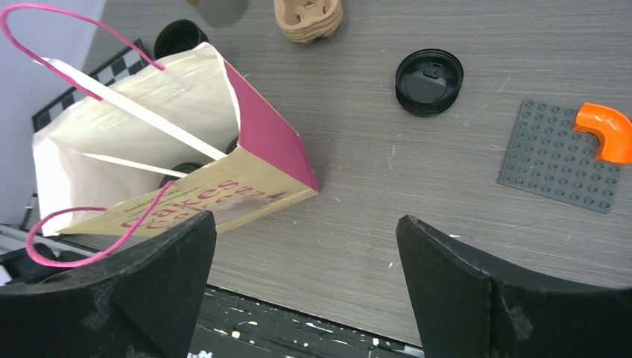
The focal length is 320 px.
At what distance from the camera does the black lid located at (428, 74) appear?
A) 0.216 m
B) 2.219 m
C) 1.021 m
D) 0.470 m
D
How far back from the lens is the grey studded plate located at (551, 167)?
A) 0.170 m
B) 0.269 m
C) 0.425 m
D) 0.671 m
C
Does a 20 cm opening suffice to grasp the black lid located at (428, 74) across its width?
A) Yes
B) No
A
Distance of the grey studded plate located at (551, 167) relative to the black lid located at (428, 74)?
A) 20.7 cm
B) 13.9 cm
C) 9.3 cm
A
